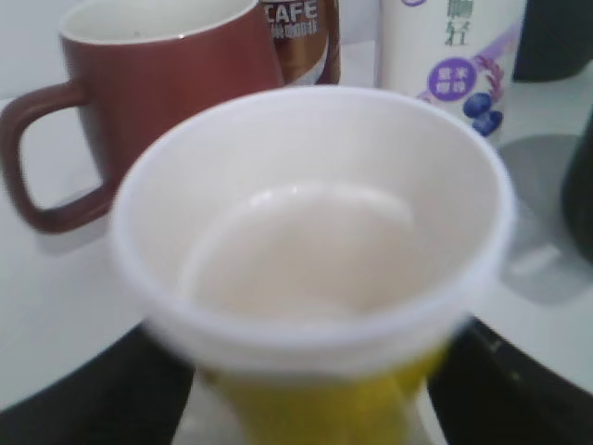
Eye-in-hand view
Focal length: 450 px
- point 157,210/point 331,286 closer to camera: point 157,210
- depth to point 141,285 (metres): 0.072
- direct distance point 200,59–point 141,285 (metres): 0.102
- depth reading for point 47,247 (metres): 0.202
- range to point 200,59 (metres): 0.153
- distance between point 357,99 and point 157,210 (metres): 0.054
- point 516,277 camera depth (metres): 0.167
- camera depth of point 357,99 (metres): 0.110
